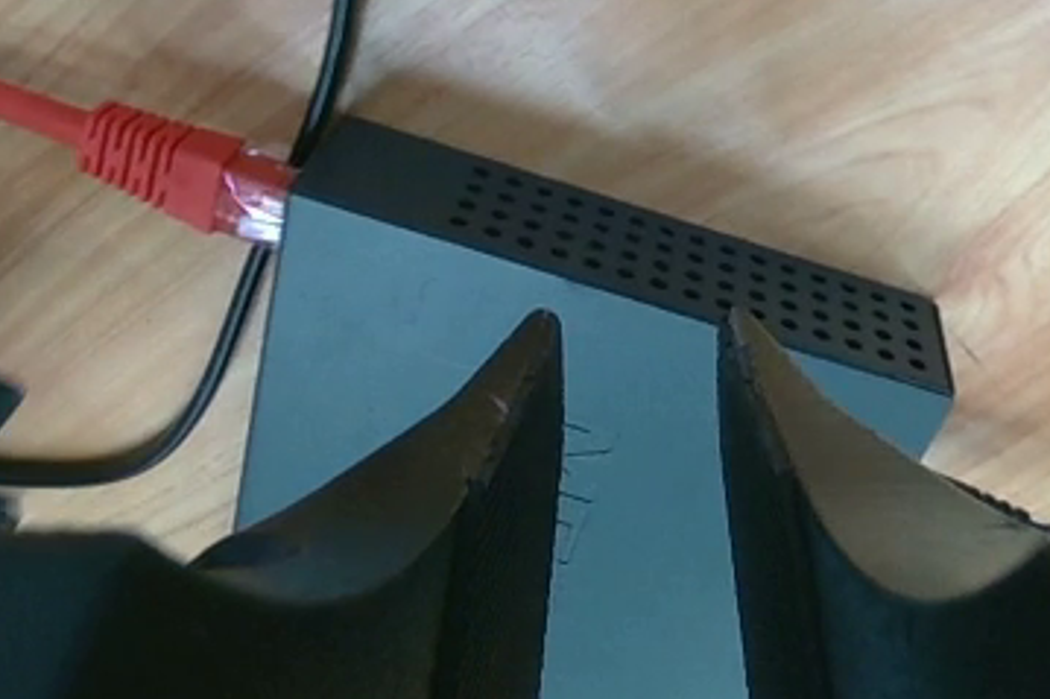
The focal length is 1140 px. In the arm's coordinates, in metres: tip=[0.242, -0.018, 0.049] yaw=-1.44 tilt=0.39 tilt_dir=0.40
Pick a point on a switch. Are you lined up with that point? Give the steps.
Switch: pixel (425, 346)
Going straight down, the gripper lands at: (650, 294)
Gap right in the image: about -0.033 m
Gap up in the image: about -0.010 m
Image right, in the arm's axes = (cos(yaw), sin(yaw)) = (cos(-1.44), sin(-1.44)) = (0.130, -0.991)
Image up, in the arm's axes = (-sin(yaw), cos(yaw)) = (0.991, 0.130)
Move = gap right * image right + gap up * image up = -0.033 * (0.130, -0.991) + (-0.010) * (0.991, 0.130) = (-0.014, 0.031) m
Goal = tip + move = (0.242, -0.018) + (-0.014, 0.031) = (0.228, 0.013) m
Length of the move = sqrt((-0.014)^2 + 0.031^2) = 0.034 m
Lined up (within 0.02 m)? 0.034 >= 0.02, so no
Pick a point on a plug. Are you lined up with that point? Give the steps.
Plug: pixel (165, 159)
Going straight down, the gripper lands at: (650, 294)
Gap right in the image: about -0.072 m
Gap up in the image: about 0.014 m
Image right, in the arm's axes = (cos(yaw), sin(yaw)) = (cos(-1.44), sin(-1.44)) = (0.130, -0.991)
Image up, in the arm's axes = (-sin(yaw), cos(yaw)) = (0.991, 0.130)
Move = gap right * image right + gap up * image up = -0.072 * (0.130, -0.991) + 0.014 * (0.991, 0.130) = (0.005, 0.073) m
Goal = tip + move = (0.242, -0.018) + (0.005, 0.073) = (0.247, 0.055) m
Length of the move = sqrt(0.005^2 + 0.073^2) = 0.073 m
Lined up (within 0.02 m)? 0.073 >= 0.02, so no
